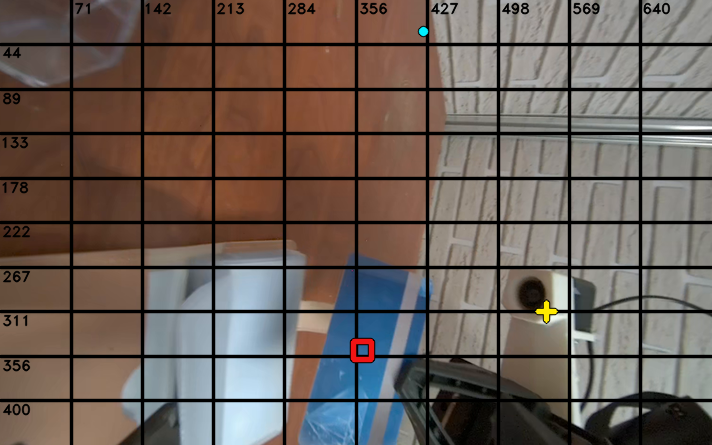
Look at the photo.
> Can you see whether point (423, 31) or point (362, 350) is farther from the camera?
Point (423, 31).
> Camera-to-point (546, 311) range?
21.0 cm.
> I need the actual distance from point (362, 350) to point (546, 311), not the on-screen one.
12.7 cm.
